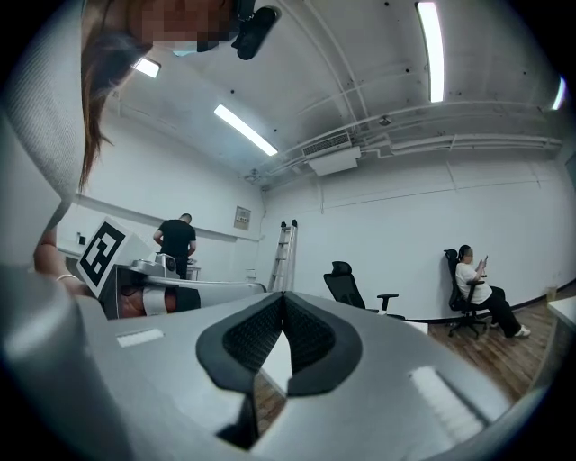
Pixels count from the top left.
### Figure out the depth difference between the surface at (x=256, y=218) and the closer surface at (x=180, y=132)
~1.59 meters

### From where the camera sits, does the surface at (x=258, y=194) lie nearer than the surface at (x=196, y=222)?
no

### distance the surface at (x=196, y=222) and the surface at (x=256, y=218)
~1.49 meters

